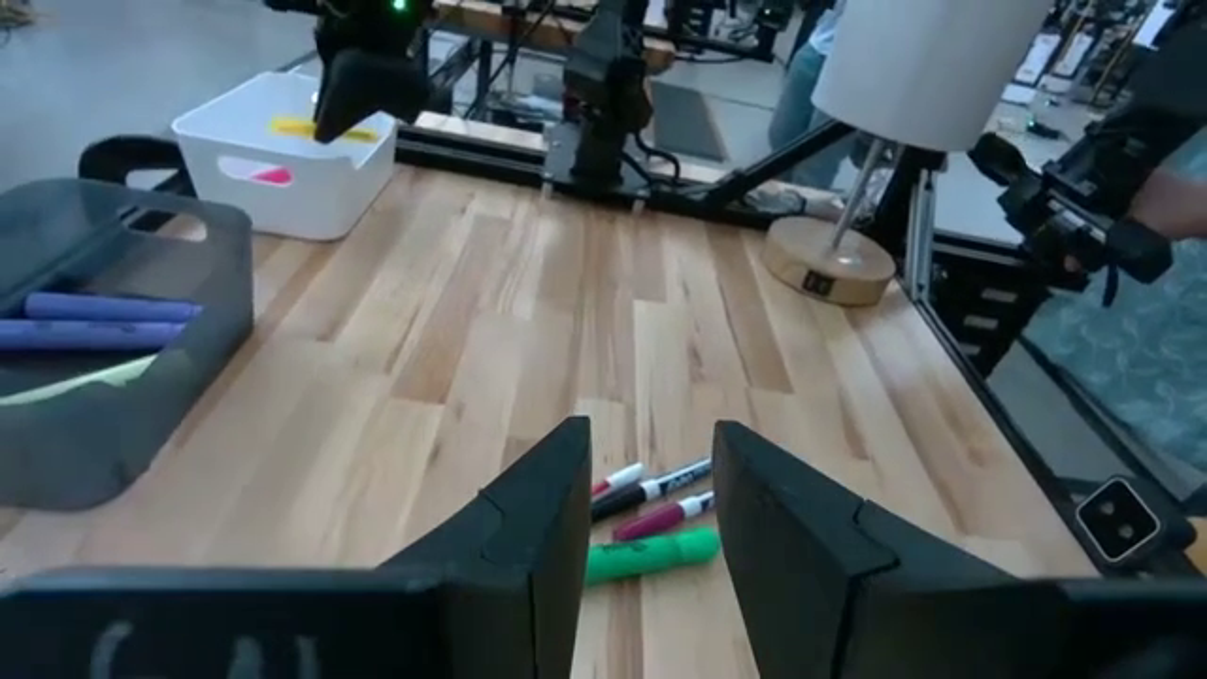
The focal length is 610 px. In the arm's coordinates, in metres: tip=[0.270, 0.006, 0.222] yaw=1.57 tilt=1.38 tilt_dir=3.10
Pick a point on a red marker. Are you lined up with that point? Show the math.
Red marker: at (651, 525)
Spot straight below the gripper: below the picture
Error right in the picture ≈ 0.050 m
Error up in the picture ≈ 0.167 m
Picture right, in the arm's axes = (cos(yaw), sin(yaw)) = (cos(1.57), sin(1.57)) = (0.001, 1.000)
Picture up, in the arm's axes = (-sin(yaw), cos(yaw)) = (-1.000, 0.001)
Move = error right * picture right + error up * picture up = 0.050 * (0.001, 1.000) + 0.167 * (-1.000, 0.001) = (-0.167, 0.050) m
Goal = tip + move = (0.270, 0.006) + (-0.167, 0.050) = (0.103, 0.056) m
Distance to move = sqrt((-0.167)^2 + 0.050^2) = 0.174 m
Lined up (within 0.02 m)? 0.174 >= 0.02, so no
